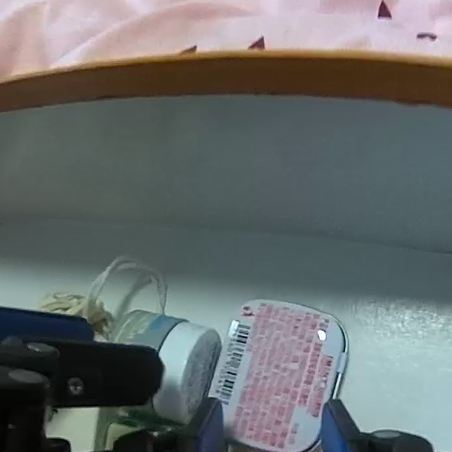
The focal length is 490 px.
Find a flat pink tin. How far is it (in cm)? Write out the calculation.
Pixel: (286, 373)
Edges: (253, 450), (302, 305)
Size in pixels = √((302 − 253)² + (450 − 305)²) = 153 px
Actual size ≈ 5.6 cm
Depth = focal length × actual size / size in pixels = 490 × 5.6 / 153 = 17.9 cm
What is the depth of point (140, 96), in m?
0.13
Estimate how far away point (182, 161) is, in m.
0.17
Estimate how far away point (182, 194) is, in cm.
19.4
